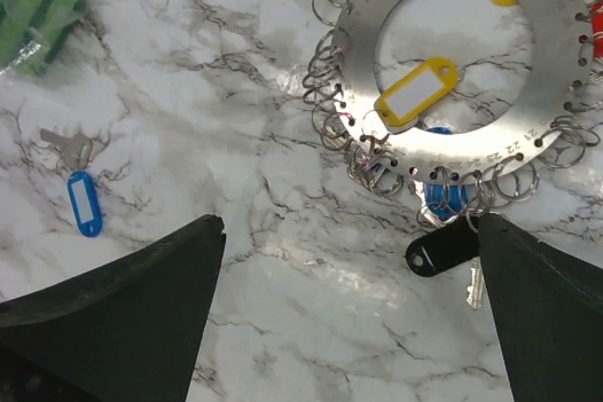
Q: Is the yellow tag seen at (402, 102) narrow enough to grasp if the fingers open to 3.3 cm?
A: Yes.
Q: Which way must the yellow tag move to be centred horizontally in the photo, right or left?
A: Left.
